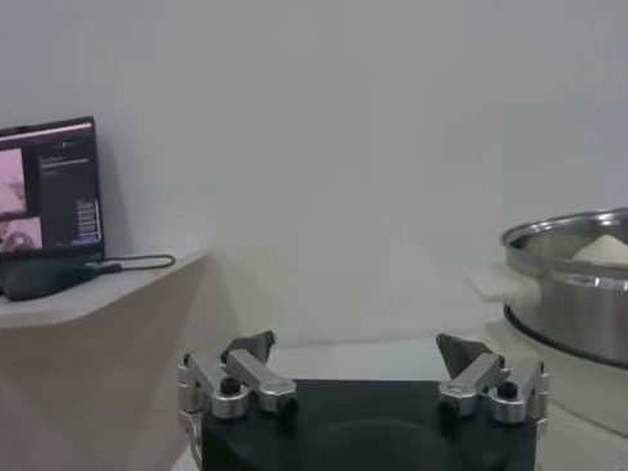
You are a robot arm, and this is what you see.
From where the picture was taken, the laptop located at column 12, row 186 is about 82.9 cm away.
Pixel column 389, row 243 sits 72.6 cm from the camera.
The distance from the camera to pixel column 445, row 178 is 69.1 cm.
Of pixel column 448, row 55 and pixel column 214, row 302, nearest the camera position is pixel column 448, row 55.
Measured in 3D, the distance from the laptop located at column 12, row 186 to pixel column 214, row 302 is 44.2 cm.
